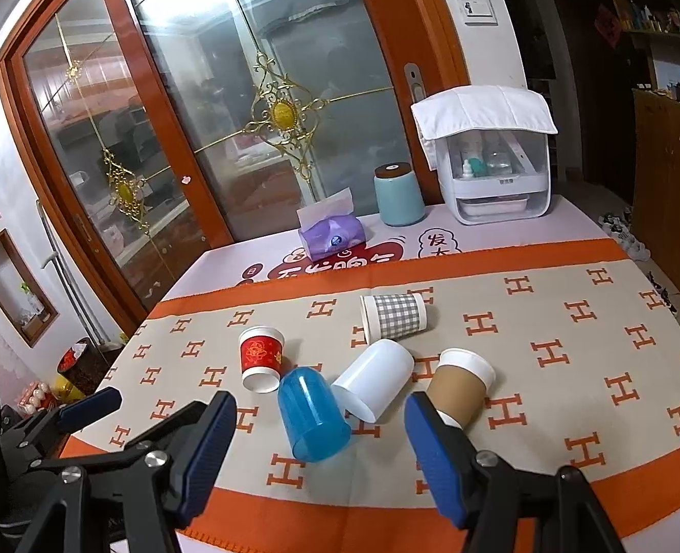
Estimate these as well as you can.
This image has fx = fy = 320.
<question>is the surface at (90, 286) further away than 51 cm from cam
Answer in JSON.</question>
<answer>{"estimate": true}</answer>
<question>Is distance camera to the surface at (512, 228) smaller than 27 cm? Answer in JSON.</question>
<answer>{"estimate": false}</answer>
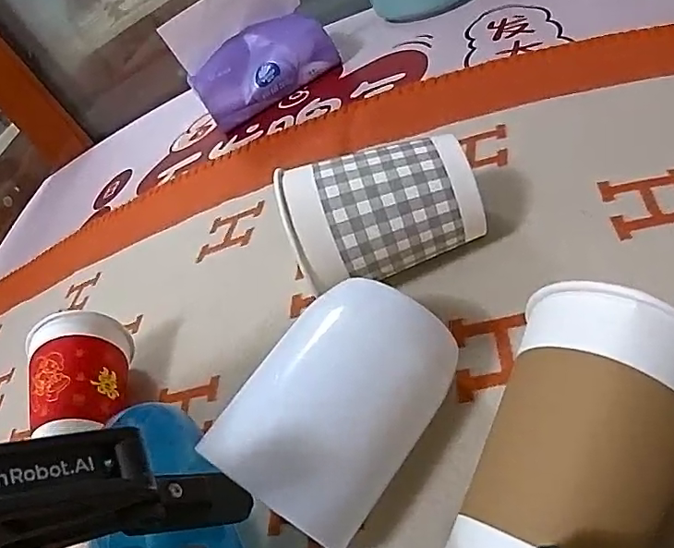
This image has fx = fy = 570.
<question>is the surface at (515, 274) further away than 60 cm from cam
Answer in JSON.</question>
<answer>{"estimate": false}</answer>
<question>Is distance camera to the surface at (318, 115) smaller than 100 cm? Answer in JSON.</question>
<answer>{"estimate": true}</answer>
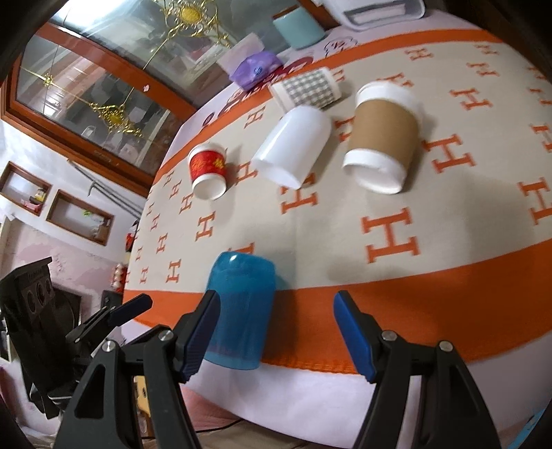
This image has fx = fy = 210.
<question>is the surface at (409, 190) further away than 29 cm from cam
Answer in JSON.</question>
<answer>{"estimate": false}</answer>
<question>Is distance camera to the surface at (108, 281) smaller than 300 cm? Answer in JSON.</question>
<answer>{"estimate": true}</answer>
